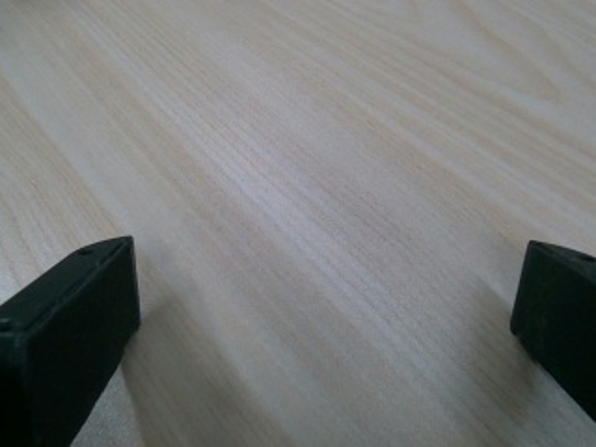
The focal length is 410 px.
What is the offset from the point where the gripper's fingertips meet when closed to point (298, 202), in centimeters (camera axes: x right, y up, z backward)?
(-0.5, 1.2, -0.1)

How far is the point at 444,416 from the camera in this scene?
0.09 metres

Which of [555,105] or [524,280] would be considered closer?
[524,280]

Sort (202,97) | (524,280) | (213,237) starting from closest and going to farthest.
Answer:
1. (524,280)
2. (213,237)
3. (202,97)

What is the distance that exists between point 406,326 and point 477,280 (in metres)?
0.02

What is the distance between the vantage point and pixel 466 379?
0.306 ft

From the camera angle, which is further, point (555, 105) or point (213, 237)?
point (555, 105)

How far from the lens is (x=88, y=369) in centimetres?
6.4

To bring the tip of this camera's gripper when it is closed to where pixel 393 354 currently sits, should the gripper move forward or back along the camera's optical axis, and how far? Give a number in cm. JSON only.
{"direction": "back", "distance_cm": 1.7}

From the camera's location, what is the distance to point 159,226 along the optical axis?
109 millimetres

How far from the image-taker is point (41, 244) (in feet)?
0.34

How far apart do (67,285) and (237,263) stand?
0.05m

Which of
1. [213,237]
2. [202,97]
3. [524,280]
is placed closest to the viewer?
[524,280]

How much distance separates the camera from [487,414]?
9.0cm

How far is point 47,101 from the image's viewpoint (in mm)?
129

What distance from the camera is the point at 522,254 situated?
0.11 m

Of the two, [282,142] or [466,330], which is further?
[282,142]

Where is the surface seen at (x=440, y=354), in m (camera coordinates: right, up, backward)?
(0.033, -0.031, -0.095)

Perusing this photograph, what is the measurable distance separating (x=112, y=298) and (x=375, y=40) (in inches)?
4.93

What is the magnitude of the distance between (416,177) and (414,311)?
4.0cm

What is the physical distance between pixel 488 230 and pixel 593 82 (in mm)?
73

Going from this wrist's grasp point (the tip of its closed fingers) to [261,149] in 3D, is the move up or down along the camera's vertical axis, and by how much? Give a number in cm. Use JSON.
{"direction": "up", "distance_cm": 2.9}

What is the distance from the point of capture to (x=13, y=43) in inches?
5.55

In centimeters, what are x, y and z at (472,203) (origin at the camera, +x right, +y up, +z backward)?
(4.9, 0.5, -11.5)

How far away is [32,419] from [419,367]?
0.08 metres

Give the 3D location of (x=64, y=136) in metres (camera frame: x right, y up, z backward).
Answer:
(-0.072, 0.027, -0.122)

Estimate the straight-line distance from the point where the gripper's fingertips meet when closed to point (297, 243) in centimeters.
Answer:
0.7
